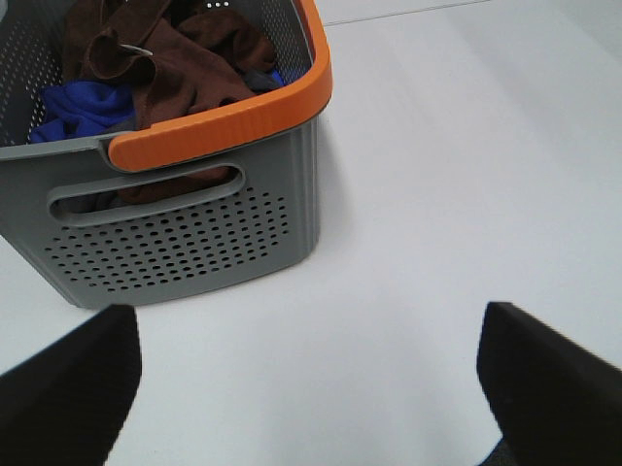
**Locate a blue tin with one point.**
I don't see any blue tin in this image.

**Depth-wise, the grey basket at pixel <186, 248> or the spot at pixel <553, 172>: which comes first? Reply in plain English.**
The grey basket at pixel <186, 248> is in front.

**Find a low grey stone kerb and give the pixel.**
I can't spot any low grey stone kerb.

**What's the distance to the spot at pixel <599, 155> from the camera position? Reply in plain English.**
Depth: 50.6 centimetres.

**What is the distance between the camera and the spot at pixel <98, 22>? Reply in plain English.**
It's 51.8 centimetres away.

